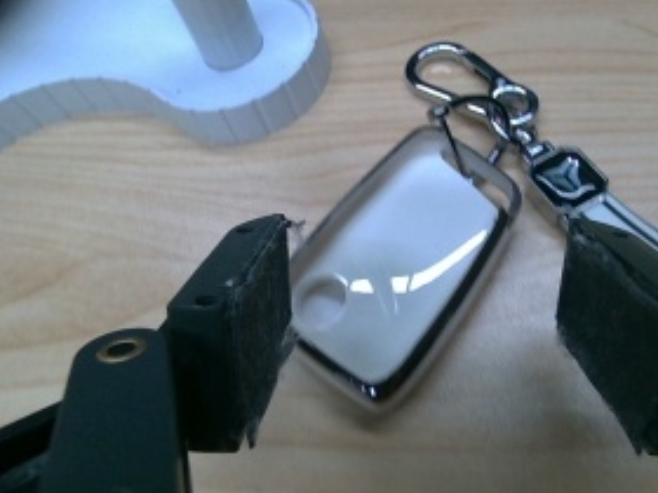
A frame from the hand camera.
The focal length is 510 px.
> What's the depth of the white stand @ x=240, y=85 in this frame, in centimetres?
Somewhere near 15.8 cm.
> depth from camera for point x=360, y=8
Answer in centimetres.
18.2 cm, roughly.
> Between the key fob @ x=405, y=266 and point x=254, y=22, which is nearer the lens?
That would be the key fob @ x=405, y=266.
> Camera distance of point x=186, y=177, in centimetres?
Roughly 16.4 cm.
